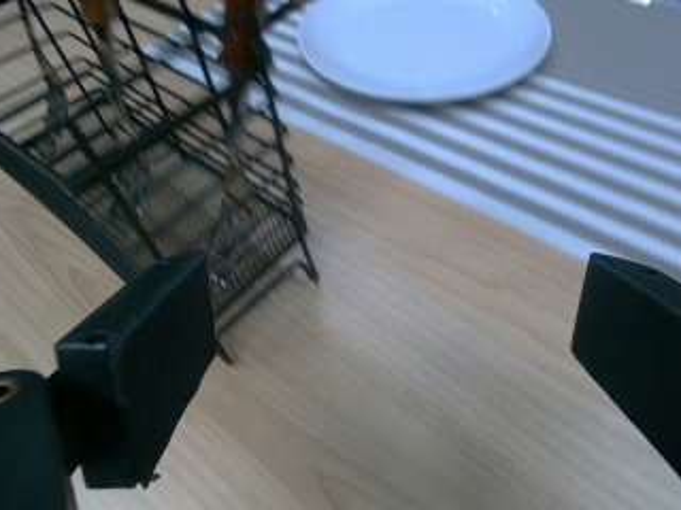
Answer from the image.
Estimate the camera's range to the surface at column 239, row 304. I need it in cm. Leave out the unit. 25.1
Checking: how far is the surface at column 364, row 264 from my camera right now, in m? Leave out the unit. 0.260
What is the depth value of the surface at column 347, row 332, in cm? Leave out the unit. 23.7
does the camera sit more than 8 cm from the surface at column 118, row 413 Nope.
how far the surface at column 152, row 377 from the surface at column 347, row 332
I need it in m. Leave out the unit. 0.171
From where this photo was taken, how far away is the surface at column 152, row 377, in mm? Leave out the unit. 70
